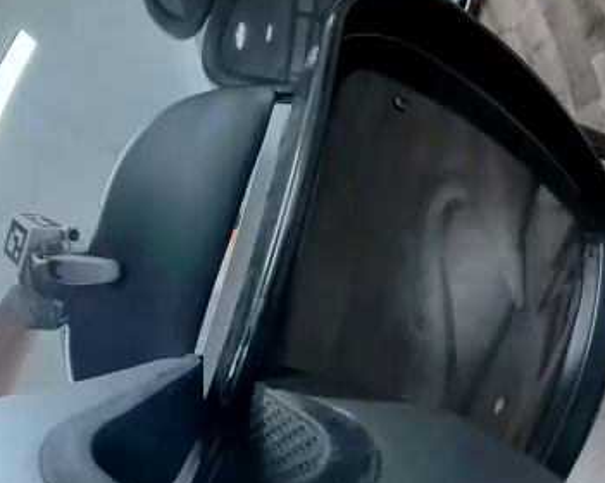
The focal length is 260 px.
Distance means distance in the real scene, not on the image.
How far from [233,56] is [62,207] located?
3.83 m

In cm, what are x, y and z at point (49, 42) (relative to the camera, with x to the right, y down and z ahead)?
(-258.7, -225.7, 146.6)

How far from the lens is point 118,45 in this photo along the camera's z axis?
2.43 m

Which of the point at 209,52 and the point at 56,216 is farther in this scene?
the point at 56,216

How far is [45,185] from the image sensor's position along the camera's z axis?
219.5 cm

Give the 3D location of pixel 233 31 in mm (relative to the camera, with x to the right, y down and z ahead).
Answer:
(-118, -450, 448)

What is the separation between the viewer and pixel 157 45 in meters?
2.55

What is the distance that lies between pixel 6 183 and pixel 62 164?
2.950 ft

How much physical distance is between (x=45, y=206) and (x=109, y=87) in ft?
6.70

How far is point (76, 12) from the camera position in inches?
62.64

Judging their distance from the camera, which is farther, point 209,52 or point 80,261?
point 209,52

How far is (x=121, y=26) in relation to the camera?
2.22m

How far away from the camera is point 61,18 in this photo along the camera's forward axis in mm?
1450

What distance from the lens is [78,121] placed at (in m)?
2.41

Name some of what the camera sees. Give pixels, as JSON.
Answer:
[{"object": "seat", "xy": [433, 237]}]

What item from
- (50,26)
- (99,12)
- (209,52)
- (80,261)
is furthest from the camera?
(99,12)

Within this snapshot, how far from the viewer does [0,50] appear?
3.203ft

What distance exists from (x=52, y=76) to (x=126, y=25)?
1.26 meters
